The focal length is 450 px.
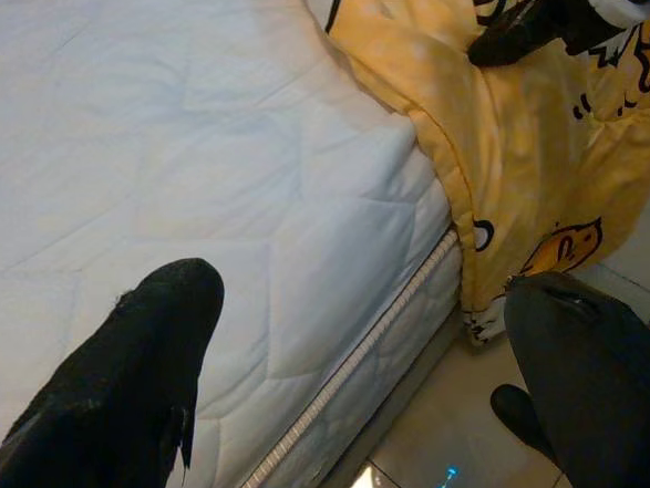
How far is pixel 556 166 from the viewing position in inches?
16.14

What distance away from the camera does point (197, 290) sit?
0.087 meters

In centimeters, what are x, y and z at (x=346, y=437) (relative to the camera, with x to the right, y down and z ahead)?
(2.0, 18.8, 43.2)

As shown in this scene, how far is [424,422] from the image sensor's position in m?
0.795

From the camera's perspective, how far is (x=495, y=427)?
2.545ft

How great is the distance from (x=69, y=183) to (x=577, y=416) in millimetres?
339

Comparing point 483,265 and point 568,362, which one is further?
point 483,265

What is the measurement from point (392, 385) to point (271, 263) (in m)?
0.247

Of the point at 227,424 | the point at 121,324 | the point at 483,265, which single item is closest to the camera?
the point at 121,324

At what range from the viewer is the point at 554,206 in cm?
44.7

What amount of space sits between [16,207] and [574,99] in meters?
0.453

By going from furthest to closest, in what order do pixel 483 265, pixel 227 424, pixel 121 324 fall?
pixel 483 265 > pixel 227 424 > pixel 121 324

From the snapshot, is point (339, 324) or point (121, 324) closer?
point (121, 324)

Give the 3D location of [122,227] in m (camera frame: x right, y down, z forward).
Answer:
(-0.134, -0.011, 0.296)

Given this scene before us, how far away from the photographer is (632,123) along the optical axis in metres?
0.464

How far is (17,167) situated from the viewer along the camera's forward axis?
1.087 feet

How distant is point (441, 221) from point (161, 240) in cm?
20.3

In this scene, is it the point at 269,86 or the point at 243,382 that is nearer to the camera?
the point at 243,382

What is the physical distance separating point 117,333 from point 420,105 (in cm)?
27.5

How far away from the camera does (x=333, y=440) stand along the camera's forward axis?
39.5 cm

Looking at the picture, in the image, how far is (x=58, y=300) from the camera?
0.912ft

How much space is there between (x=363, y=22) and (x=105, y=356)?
0.311 metres

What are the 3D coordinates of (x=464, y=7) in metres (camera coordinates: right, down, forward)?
(0.103, -0.174, 0.331)
